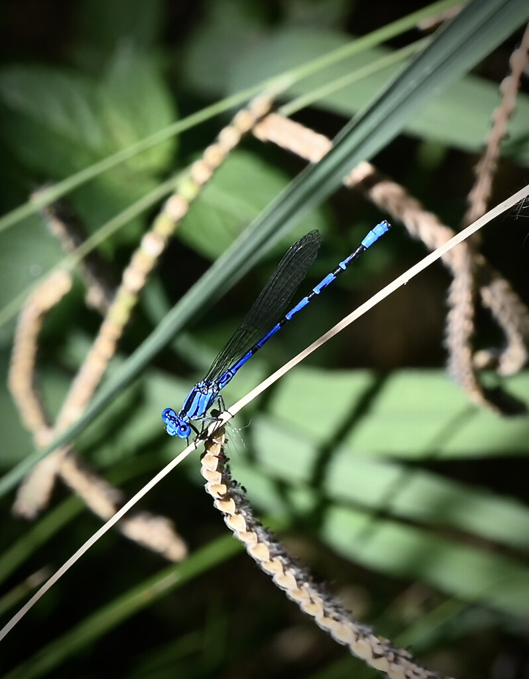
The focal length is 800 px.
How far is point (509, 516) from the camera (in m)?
0.10
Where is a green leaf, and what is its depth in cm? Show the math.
Position in the image: (236, 205)
Edges: (177, 233), (288, 179)
Span in the image = √((288 − 177)² + (233 − 179)²) = 123 px
Physical span ≈ 1.7 cm
Distance = focal length × physical span ÷ span in the image = 800 × 1.7 ÷ 123 = 11.1 cm
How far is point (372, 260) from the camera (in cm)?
11.5
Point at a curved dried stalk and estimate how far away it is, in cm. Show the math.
Position in the image: (103, 355)
Edges: (35, 514), (262, 96)
Span in the image = √((262 − 35)² + (514 − 96)²) = 476 px
Physical span ≈ 6.1 cm
Distance = focal length × physical span ÷ span in the image = 800 × 6.1 ÷ 476 = 10.3 cm
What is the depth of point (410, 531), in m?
0.11
